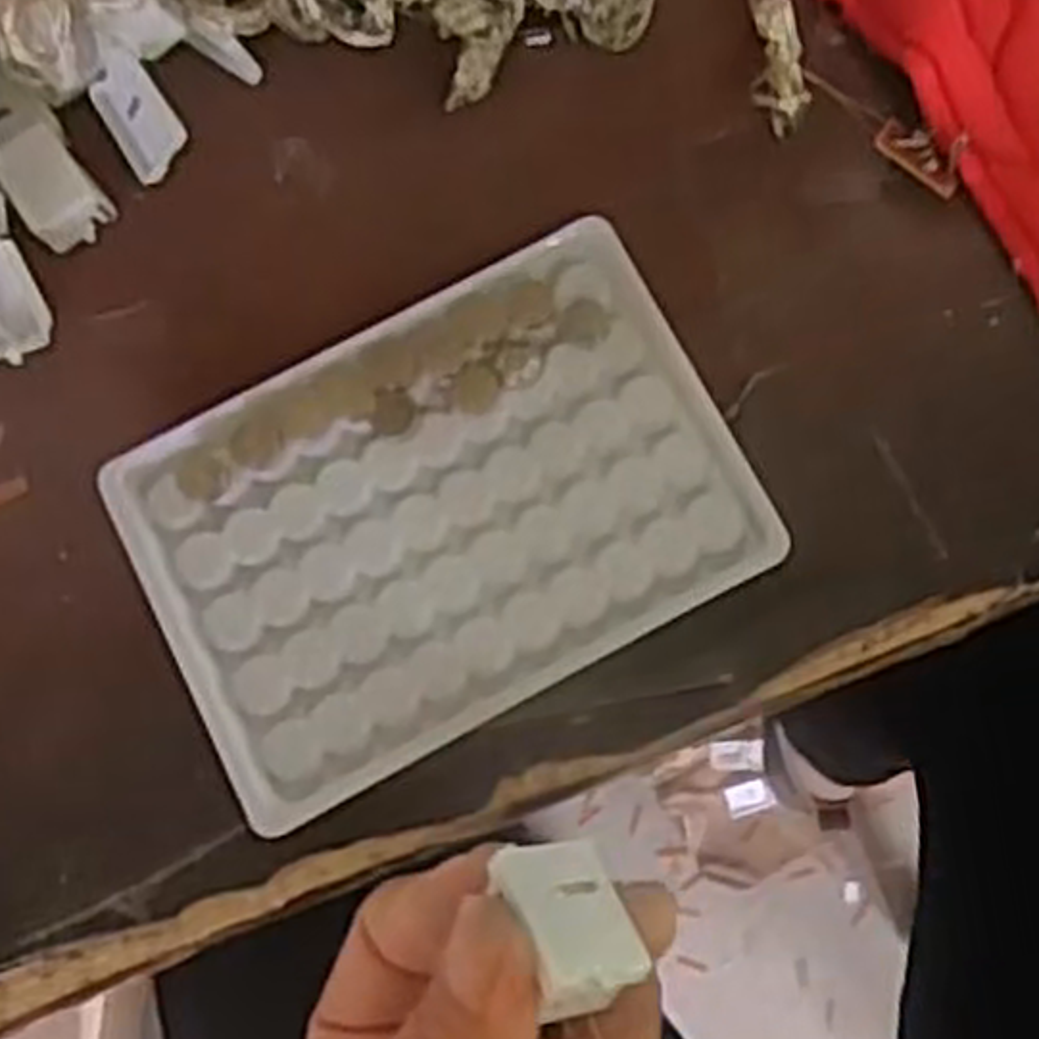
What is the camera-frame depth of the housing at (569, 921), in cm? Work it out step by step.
Edge pixels: (540, 843), (602, 1011)
Real size across the view ≈ 2.9 cm
Size in the image = √((602 - 540)² + (1011 - 843)²) = 179 px
Focal length ≈ 1500 px
Distance from the camera = focal length × real size / size in the image = 1500 × 2.9 / 179 = 24.3 cm
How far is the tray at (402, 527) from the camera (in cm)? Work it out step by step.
Edge pixels: (175, 662), (699, 374)
Real size across the view ≈ 13.5 cm
Size in the image = √((699 - 175)² + (662 - 374)²) = 598 px
Distance from the camera = focal length × real size / size in the image = 1500 × 13.5 / 598 = 33.9 cm
